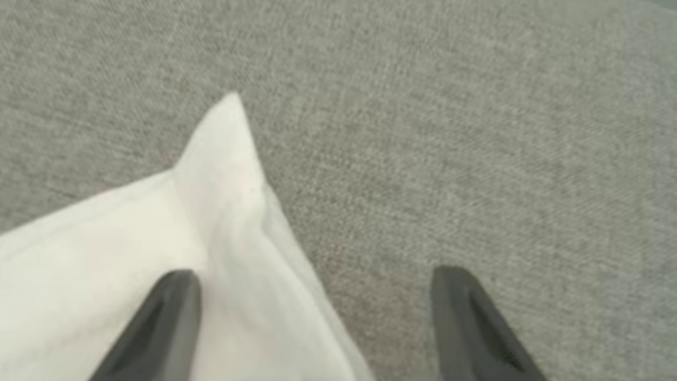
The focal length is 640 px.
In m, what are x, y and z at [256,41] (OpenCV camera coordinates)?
(-0.018, -0.032, 0.141)

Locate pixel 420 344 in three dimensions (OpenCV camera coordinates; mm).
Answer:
(15, 28, 116)

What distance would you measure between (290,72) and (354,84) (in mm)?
14

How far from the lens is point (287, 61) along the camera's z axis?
140 mm

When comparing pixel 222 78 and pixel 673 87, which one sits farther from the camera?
pixel 673 87

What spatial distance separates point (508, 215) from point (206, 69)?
0.229ft

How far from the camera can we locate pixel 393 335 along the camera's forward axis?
0.116 m

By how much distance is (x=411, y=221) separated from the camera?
0.128 m

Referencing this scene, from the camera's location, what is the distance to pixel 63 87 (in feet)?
0.409

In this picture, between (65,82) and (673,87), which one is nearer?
(65,82)

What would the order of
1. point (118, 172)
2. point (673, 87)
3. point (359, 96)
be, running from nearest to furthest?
point (118, 172) → point (359, 96) → point (673, 87)

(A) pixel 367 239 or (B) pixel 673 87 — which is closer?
(A) pixel 367 239

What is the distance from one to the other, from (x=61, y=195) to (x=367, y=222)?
5.8 centimetres

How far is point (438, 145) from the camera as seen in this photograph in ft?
0.453

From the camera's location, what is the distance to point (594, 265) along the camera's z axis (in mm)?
133

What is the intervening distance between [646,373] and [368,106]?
3.01 inches

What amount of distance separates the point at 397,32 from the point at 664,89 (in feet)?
0.222

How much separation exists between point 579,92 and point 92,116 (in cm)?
11.0

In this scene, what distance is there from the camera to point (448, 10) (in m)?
0.159

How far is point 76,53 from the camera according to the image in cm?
12.9

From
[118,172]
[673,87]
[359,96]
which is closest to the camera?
[118,172]

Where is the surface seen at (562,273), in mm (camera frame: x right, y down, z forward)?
(45, 17, 130)

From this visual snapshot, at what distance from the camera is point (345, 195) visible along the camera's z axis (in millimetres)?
127
